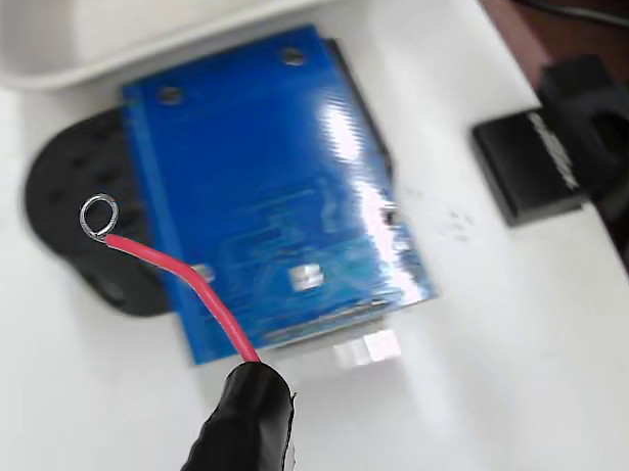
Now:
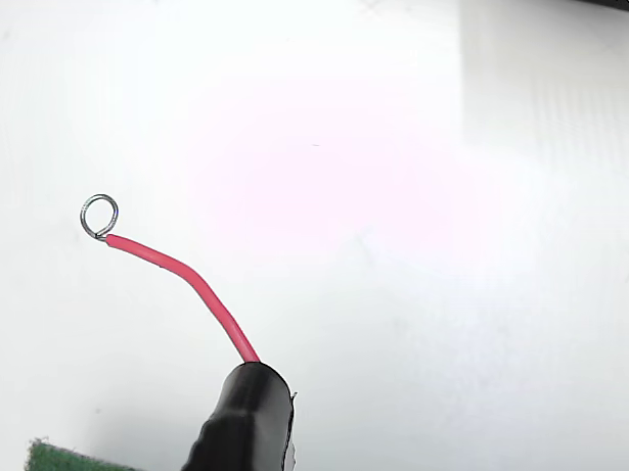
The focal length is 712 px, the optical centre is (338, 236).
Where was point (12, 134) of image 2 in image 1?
out of view
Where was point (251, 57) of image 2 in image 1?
[12, 462]
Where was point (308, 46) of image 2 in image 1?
[48, 438]
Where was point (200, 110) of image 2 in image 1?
out of view
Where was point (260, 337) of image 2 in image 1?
out of view
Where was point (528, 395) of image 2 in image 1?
out of view
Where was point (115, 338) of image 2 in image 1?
out of view
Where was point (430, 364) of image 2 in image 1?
out of view
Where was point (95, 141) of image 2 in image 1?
out of view
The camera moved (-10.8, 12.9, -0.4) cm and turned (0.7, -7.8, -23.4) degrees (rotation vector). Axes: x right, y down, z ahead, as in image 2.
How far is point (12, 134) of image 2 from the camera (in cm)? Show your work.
In image 1: out of view, so can't triangulate
Depth by eye: about 30.0 cm
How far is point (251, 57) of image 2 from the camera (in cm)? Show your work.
In image 1: (12, 462)
Lens distortion: too large to triangulate
Depth by eye: about 30.7 cm
